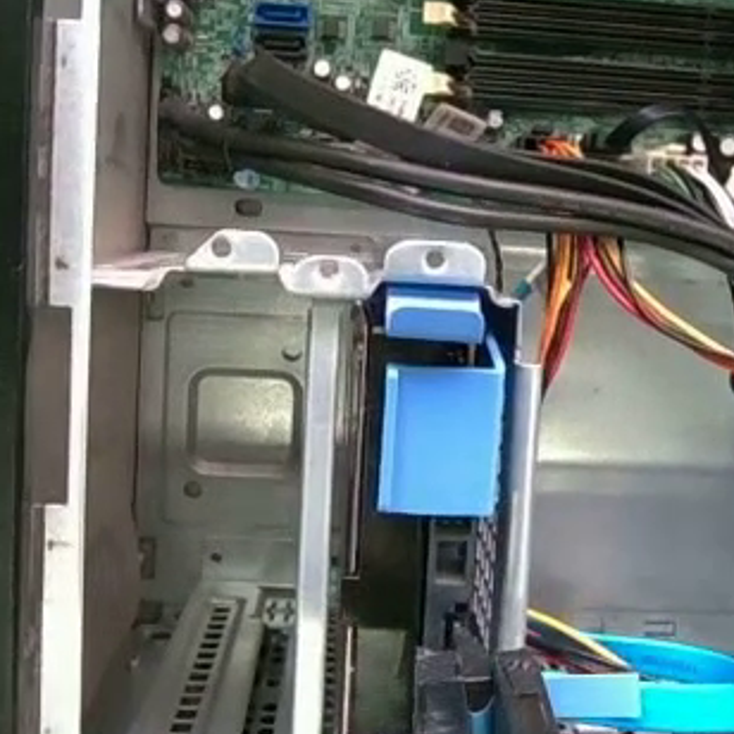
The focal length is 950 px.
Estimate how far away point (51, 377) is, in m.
0.15
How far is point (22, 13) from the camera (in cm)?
13.8
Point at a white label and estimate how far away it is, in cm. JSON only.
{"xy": [403, 79], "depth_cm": 22.9}
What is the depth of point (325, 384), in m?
0.17
